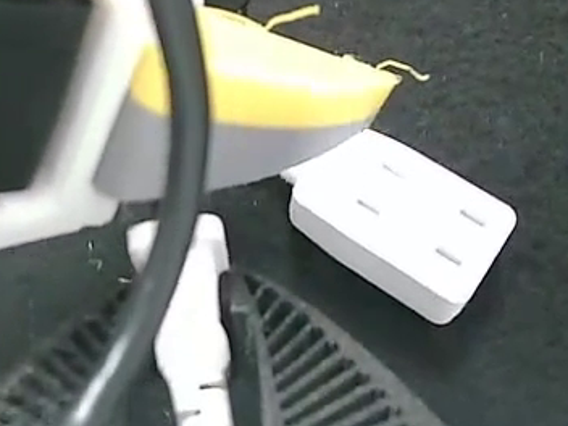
Q1. Please tell me the depth of the white two-prong plug at (197, 375) as seen from the camera. (Unit: centimeters)
A1. About 11.5cm

Q2. When you look at this photo, can you tell me which of the two, point (449, 179) or point (229, 386), is positioned farther away from the camera that took it?
A2. Point (449, 179)

Q3. Point (470, 304) further away than point (223, 92)?
A3. Yes

Q4. What's the distance between the outlet socket at (404, 223) and point (297, 191) in centimeters?
A4. About 2.6cm

Q5. which of point (297, 191) and point (509, 62) does the camera see from farther away
A5. Point (509, 62)

Q6. How far into the scene is the outlet socket at (404, 223), counting from the camera in centimeters?
A6. About 17.1cm

Q7. Roughly how far is the white two-prong plug at (197, 375) from point (470, 304) in the actual scene in centimeters?
A7. About 9.1cm

Q8. What's the distance from my viewpoint to point (75, 31) in centimeters?
A8. About 9.0cm

